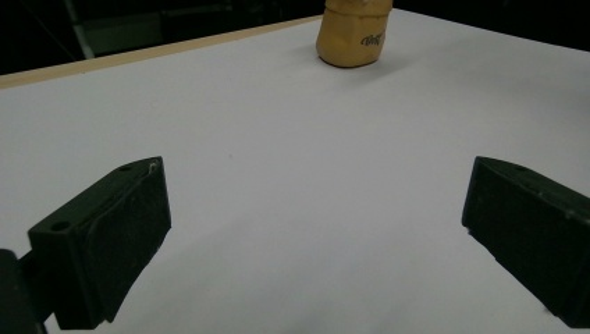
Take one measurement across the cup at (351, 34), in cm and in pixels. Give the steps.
True size ~ 7.7 cm
Edges: (319, 34), (384, 34)
Apparent size = 384 - 319 = 65 px
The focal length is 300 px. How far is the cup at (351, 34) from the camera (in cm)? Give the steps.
Distance from the camera = focal length * true size / apparent size = 300 * 7.7 / 65 = 35.5 cm
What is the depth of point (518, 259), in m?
0.077
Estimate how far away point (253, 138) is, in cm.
24.6
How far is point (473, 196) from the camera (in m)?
0.091
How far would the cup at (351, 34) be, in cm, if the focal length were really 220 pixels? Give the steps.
Distance from the camera = focal length * true size / apparent size = 220 * 7.7 / 65 = 26.1 cm
